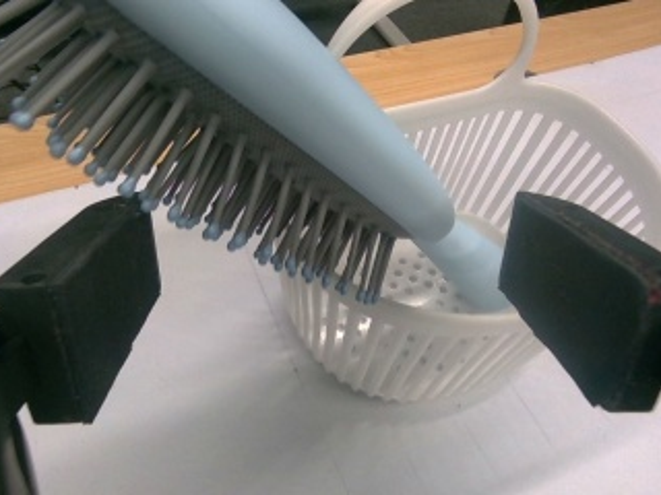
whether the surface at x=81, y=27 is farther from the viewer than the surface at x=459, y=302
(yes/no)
No.
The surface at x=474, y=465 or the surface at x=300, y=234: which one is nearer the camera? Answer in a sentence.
That would be the surface at x=300, y=234.
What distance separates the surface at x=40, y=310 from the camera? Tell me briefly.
Roughly 64 millimeters.
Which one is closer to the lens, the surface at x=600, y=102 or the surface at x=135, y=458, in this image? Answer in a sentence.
The surface at x=135, y=458 is in front.
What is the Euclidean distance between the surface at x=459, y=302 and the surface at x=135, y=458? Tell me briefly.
Somewhere around 165 millimeters.
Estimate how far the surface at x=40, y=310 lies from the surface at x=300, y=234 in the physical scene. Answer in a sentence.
I'd say 49 millimeters.
